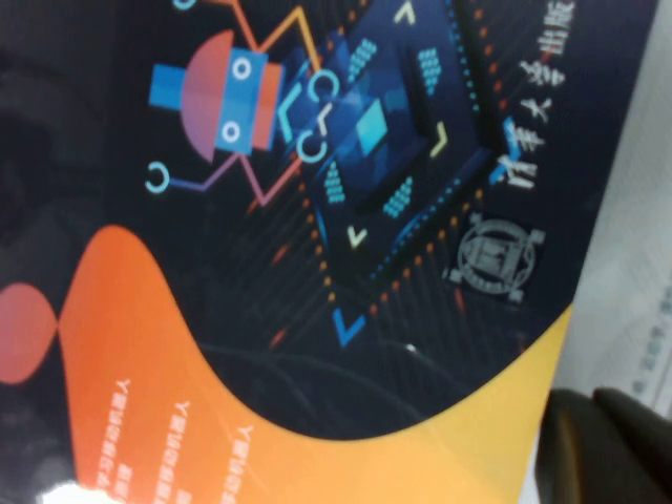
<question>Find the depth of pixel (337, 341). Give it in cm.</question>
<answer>12 cm</answer>
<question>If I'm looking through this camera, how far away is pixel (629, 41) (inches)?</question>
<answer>4 in</answer>
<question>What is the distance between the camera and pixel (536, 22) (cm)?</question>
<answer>11 cm</answer>
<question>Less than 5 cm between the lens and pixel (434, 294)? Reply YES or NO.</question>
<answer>NO</answer>
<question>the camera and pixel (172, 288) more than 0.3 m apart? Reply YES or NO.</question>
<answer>NO</answer>
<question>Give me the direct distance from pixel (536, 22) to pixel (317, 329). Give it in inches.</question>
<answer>3 in</answer>
